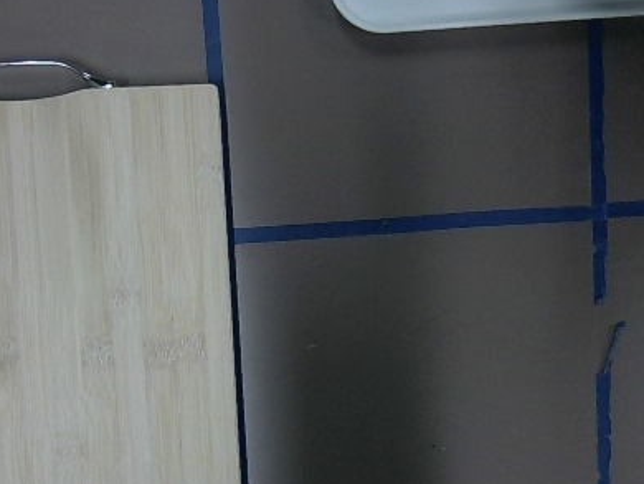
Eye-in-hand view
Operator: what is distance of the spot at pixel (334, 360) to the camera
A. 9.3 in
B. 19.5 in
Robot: B
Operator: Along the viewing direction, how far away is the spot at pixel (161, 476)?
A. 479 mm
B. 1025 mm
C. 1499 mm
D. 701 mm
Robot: A
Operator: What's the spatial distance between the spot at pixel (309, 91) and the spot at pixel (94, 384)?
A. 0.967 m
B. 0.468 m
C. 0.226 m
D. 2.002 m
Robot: C
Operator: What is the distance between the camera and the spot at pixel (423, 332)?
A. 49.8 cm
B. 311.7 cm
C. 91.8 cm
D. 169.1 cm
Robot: A
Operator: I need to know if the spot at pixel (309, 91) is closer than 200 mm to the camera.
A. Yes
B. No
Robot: B
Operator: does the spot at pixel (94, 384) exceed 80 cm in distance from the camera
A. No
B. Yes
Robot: A
